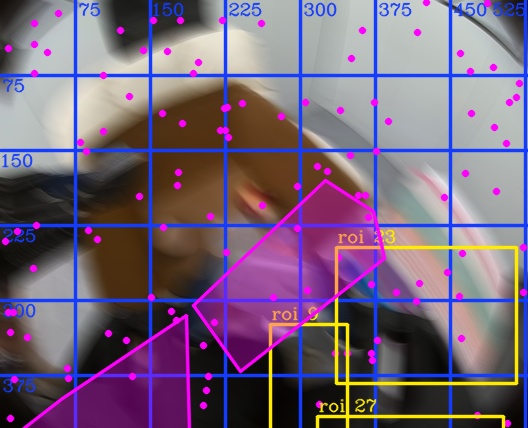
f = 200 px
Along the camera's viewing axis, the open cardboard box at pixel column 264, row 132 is 0.304 meters out.
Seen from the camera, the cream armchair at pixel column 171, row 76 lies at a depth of 0.336 meters.
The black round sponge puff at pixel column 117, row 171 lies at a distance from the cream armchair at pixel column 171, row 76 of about 0.337 meters.
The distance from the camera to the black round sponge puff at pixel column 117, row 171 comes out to 0.130 meters.
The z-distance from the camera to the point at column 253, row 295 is 0.107 meters.
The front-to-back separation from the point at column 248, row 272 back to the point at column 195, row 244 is 0.260 meters.
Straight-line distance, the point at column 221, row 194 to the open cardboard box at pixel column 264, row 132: 0.177 meters.
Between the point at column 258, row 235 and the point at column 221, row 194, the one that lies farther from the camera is the point at column 221, row 194.
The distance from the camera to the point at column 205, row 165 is 0.420 meters.
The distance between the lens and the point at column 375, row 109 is 0.941 meters.
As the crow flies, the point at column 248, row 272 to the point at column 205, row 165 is 0.357 meters.
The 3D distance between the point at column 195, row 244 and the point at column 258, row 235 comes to 0.128 meters.
